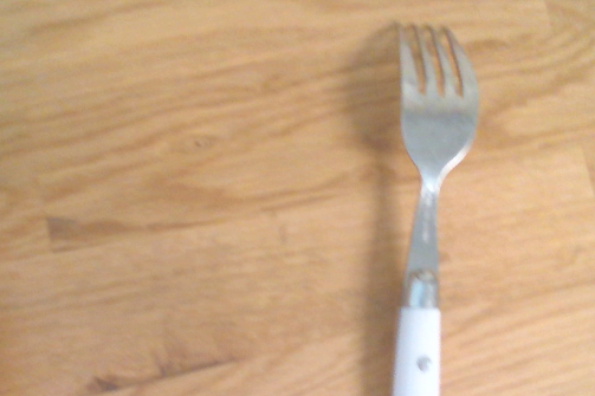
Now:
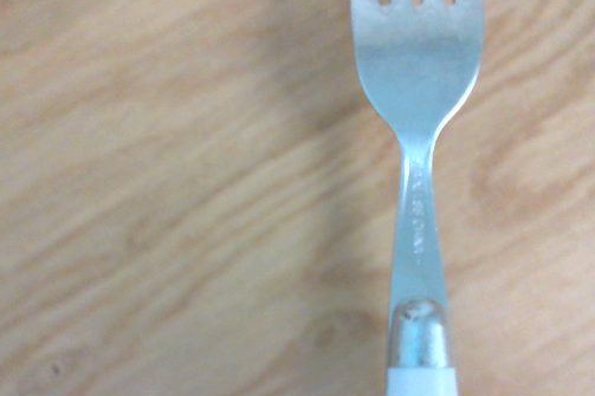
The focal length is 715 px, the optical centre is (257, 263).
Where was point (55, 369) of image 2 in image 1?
[196, 143]
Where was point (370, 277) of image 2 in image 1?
[402, 152]
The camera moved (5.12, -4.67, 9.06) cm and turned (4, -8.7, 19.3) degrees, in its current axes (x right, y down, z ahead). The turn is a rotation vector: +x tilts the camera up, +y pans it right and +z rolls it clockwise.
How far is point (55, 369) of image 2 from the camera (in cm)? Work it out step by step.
In image 1: (196, 143)
Lens distortion: small
Without the rotation = (196, 143) rotated by (-4, 8.7, -19.3) degrees = (275, 202)
Parallax in x = 275 − 55 = 220 px
Pixels from centre = 275 − 257 = 18 px
Depth = (focal length × move right − pixels from centre × move ahead) ÷ parallax = (715 × 5.12 − 18 × 9.06) ÷ 220 = (3660.8 − 163.08) ÷ 220 = 3497.72 ÷ 220 = 15.9 cm
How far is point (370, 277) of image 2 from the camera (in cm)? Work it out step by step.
In image 1: (402, 152)
Lens distortion: small
Without the rotation = (402, 152) rotated by (-4, 8.7, -19.3) degrees = (477, 137)
Parallax in y = 137 − 277 = -140 px
Pixels from centre = 137 − 263 = -126 px
Depth = (focal length × move down − pixels from centre × move ahead) ÷ parallax = (715 × (-4.67) − (-126) × 9.06) ÷ (-140) = (-3339.05 − (-1141.56)) ÷ (-140) = -2197.49 ÷ (-140) = 15.7 cm
